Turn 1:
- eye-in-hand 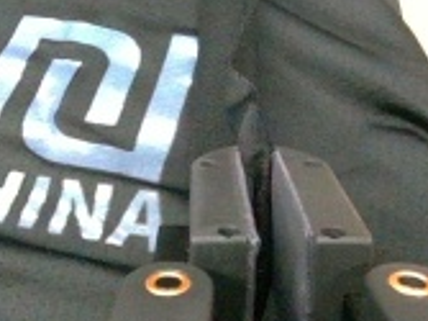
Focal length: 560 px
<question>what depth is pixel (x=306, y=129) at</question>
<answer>It's roughly 6.6 in from the lens.</answer>
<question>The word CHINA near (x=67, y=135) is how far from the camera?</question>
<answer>The camera is 6.5 in from the word CHINA near (x=67, y=135).</answer>
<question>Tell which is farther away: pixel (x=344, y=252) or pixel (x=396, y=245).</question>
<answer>Pixel (x=396, y=245).</answer>
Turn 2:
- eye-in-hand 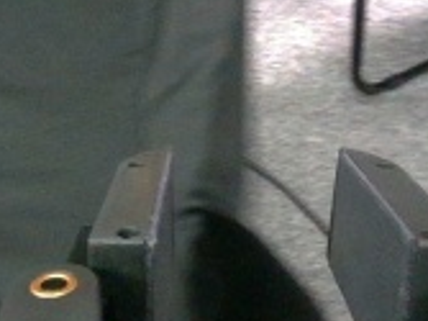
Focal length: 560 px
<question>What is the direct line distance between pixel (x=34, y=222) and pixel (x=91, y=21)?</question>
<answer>Roughly 3.4 in in a straight line.</answer>
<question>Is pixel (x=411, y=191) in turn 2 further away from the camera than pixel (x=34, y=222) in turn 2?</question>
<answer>No</answer>
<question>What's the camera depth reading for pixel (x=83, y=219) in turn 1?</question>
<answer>It's about 5.9 in away.</answer>
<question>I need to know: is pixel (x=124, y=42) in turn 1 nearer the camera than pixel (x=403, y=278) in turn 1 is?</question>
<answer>No</answer>
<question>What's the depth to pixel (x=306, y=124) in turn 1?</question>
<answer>6.6 in or so.</answer>
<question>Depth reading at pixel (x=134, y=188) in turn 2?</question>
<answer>Approximately 3.5 in.</answer>
